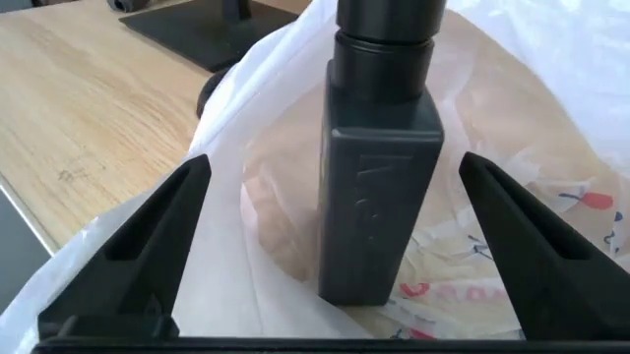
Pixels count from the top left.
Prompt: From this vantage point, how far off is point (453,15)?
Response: 6.9 inches

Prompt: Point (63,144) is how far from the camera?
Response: 10.2 inches

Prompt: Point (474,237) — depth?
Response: 7.1 inches

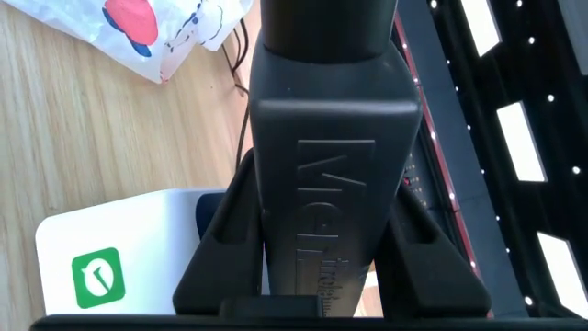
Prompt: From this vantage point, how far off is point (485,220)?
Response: 87.5 inches

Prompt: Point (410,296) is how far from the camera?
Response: 2.7 inches

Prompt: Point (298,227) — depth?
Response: 3.1 inches

